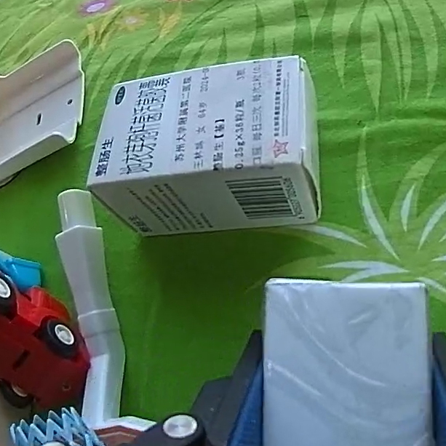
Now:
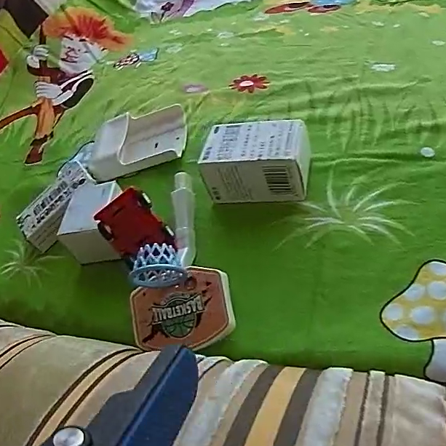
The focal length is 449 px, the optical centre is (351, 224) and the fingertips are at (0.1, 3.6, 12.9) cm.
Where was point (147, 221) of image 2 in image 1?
[16, 329]
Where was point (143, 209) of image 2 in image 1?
[3, 306]
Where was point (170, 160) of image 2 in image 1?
[58, 149]
